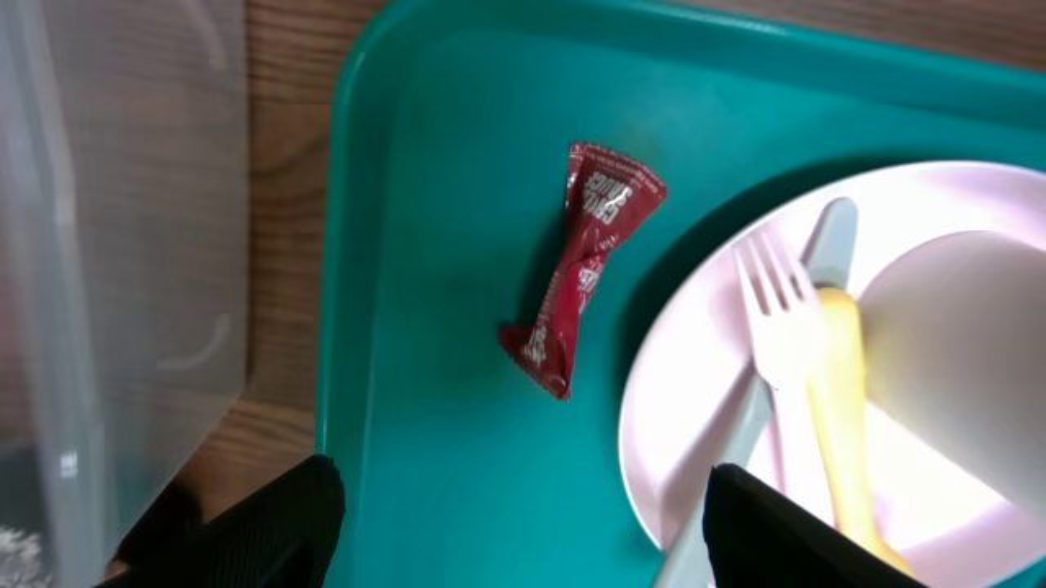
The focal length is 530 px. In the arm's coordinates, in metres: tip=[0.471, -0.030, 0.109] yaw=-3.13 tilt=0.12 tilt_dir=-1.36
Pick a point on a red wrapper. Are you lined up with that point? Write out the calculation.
Red wrapper: at (615, 190)
Where the gripper would land: (530, 290)
Offset right in the image: about 0.026 m
Offset up in the image: about 0.040 m
Image right, in the arm's axes = (cos(yaw), sin(yaw)) = (cos(-3.13), sin(-3.13)) = (-1.000, -0.012)
Image up, in the arm's axes = (-sin(yaw), cos(yaw)) = (0.012, -1.000)
Move = offset right * image right + offset up * image up = 0.026 * (-1.000, -0.012) + 0.040 * (0.012, -1.000) = (-0.026, -0.040) m
Goal = tip + move = (0.471, -0.030) + (-0.026, -0.040) = (0.445, -0.070) m
Distance to move = sqrt((-0.026)^2 + (-0.040)^2) = 0.048 m
Lined up (within 0.02 m)? 0.048 >= 0.02, so no
